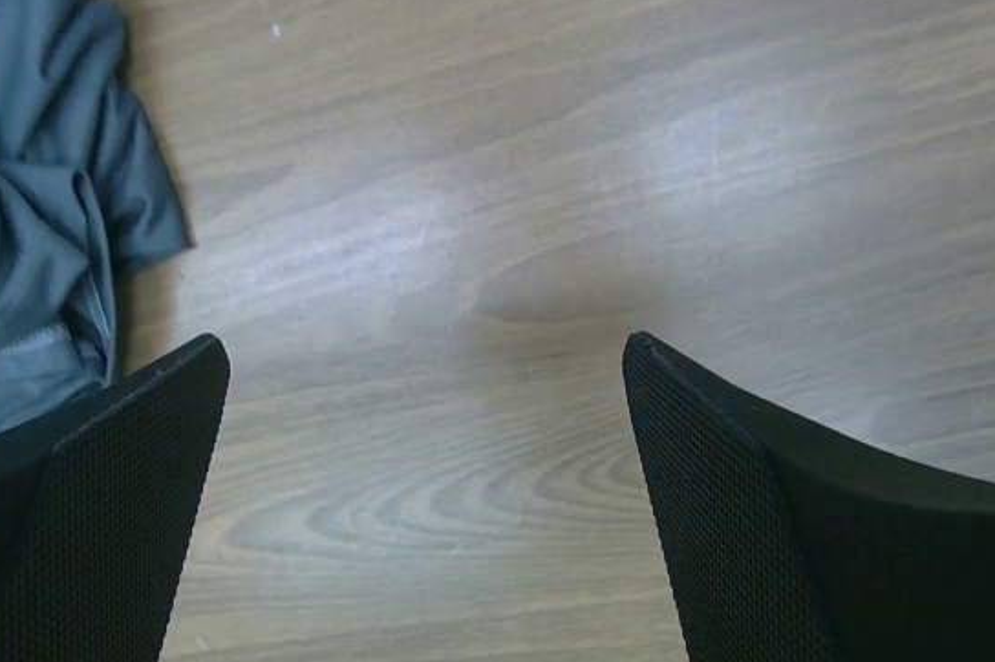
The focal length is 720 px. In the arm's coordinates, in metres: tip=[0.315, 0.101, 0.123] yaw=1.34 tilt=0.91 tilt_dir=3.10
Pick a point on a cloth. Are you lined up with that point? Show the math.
Cloth: at (15, 187)
Where the gripper would land if it went straight down: (506, 314)
Error right in the image ≈ -0.173 m
Error up in the image ≈ 0.048 m
Image right, in the arm's axes = (cos(yaw), sin(yaw)) = (cos(1.34), sin(1.34)) = (0.229, 0.973)
Image up, in the arm's axes = (-sin(yaw), cos(yaw)) = (-0.973, 0.229)
Move = error right × image right + error up × image up = -0.173 × (0.229, 0.973) + 0.048 × (-0.973, 0.229) = (-0.086, -0.157) m
Target = tip + move = (0.315, 0.101) + (-0.086, -0.157) = (0.229, -0.056) m
Length of the move = √((-0.086)² + (-0.157)²) = 0.179 m
Lined up (within 0.02 m)? 0.179 ≥ 0.02, so no
